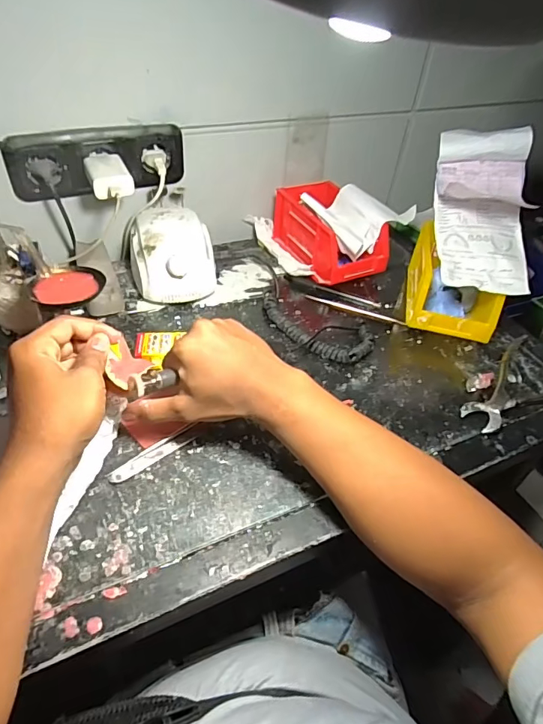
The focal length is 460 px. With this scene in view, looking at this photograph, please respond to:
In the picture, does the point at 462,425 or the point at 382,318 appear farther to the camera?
the point at 382,318

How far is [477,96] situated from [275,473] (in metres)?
0.95

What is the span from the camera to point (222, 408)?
1.344 ft

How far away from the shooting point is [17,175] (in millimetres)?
560

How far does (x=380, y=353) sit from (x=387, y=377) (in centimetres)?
4.4

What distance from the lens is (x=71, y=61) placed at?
0.52 m

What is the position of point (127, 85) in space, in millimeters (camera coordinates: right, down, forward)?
(-175, -338, 559)

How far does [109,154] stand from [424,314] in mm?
455

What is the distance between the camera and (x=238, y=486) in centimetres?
42.7

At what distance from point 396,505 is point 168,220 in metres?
0.45

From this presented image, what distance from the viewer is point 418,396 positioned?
0.52 metres

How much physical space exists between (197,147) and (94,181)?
0.574ft

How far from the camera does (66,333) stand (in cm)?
37.4

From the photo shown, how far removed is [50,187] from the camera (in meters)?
0.56

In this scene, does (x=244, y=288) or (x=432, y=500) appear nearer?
(x=432, y=500)

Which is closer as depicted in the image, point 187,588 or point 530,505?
point 187,588

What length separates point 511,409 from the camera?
515mm

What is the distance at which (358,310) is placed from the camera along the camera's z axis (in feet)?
2.02

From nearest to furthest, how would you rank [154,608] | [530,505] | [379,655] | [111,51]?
[154,608]
[379,655]
[111,51]
[530,505]

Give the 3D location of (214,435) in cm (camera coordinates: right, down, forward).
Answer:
(-5.8, 7.5, 46.3)

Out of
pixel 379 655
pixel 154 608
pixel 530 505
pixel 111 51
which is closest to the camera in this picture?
pixel 154 608

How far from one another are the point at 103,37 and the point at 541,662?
2.289 ft

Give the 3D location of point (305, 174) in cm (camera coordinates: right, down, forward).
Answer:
(5.5, -30.5, 74.4)
